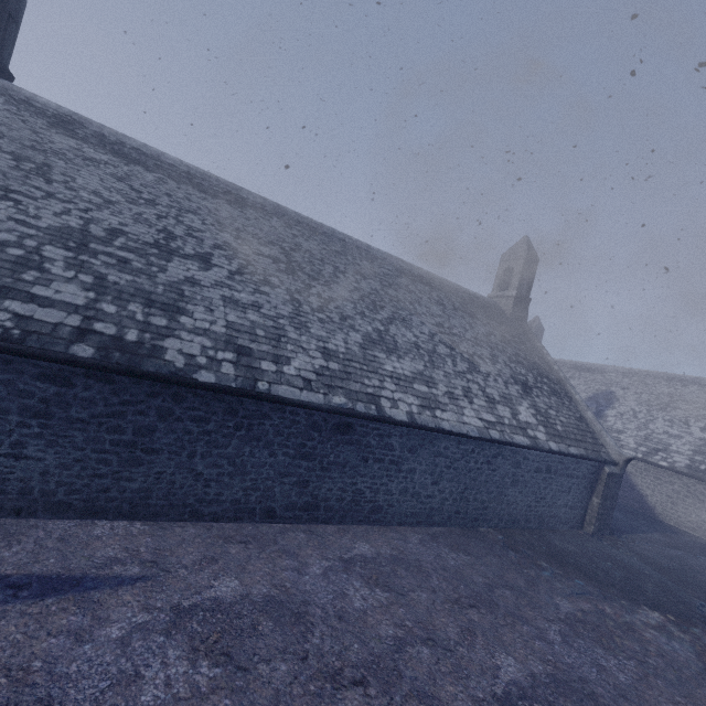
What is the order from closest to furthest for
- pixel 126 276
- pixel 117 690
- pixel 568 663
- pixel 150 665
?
pixel 117 690
pixel 150 665
pixel 568 663
pixel 126 276

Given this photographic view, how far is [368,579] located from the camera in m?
6.92

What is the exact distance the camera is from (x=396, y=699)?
4.55m

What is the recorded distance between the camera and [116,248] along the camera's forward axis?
26.4 feet

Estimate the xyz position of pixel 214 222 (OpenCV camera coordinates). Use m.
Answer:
(-4.27, -4.03, 10.89)

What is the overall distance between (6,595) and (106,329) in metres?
4.11

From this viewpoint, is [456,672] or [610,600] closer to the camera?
[456,672]

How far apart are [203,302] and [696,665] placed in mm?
12749

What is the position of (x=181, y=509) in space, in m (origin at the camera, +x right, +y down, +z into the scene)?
(-3.47, 3.15, 7.13)

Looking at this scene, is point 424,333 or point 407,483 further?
point 424,333

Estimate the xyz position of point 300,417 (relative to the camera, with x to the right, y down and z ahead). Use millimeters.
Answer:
(-1198, 1475, 8070)

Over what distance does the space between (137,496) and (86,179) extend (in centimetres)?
825

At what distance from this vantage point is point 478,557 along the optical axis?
909cm

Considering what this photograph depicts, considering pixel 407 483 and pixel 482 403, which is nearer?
pixel 407 483

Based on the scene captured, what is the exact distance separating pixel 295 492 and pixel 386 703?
4.30 m

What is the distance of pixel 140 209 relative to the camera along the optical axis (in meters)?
9.52

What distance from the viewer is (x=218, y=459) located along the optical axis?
290 inches

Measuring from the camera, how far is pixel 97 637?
4.31m

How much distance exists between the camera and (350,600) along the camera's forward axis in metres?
6.18

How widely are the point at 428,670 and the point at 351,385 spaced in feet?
18.2

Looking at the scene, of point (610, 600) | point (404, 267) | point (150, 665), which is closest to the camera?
point (150, 665)

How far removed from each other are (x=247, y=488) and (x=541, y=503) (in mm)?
10369

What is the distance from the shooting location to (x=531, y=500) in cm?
1216
